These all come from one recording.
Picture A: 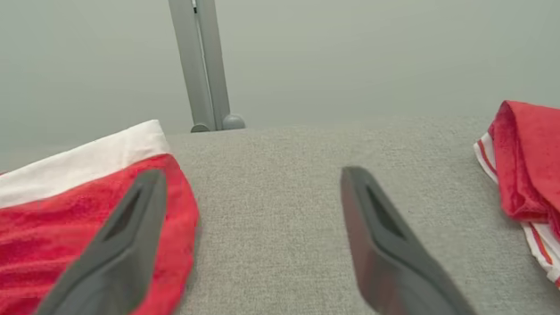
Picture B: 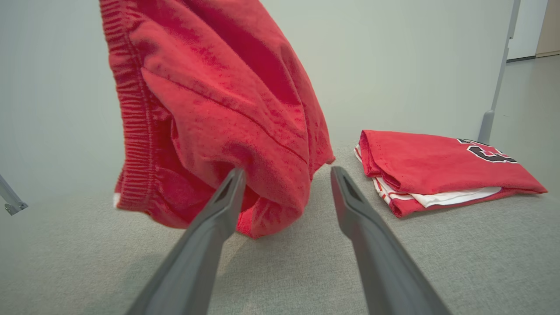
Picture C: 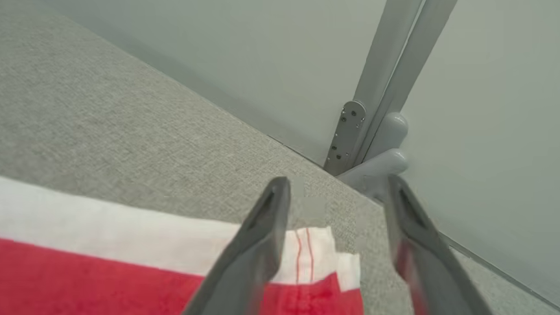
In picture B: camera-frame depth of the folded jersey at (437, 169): 0.307 metres
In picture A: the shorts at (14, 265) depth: 0.222 metres
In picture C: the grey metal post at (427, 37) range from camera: 0.354 metres
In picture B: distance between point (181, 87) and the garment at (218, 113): 0.031 metres
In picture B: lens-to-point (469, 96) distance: 0.794 metres
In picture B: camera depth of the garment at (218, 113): 0.125 metres
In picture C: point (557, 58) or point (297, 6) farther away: Point (297, 6)
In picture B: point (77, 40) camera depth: 0.645 metres
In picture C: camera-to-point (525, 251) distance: 0.425 metres
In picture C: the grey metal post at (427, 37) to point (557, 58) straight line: 0.135 metres
